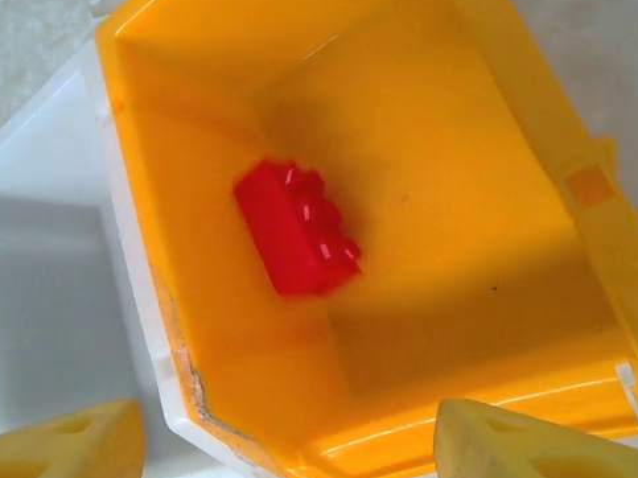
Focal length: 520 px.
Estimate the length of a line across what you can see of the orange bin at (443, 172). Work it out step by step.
True size ~ 16.1 cm
Opposite edges: (120, 234), (607, 138)
Size in pixels = sqrt((607 - 120)**2 + (234 - 138)**2) = 496 px
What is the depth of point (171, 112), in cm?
19.0
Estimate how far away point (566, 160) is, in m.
0.11
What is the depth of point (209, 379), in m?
0.15
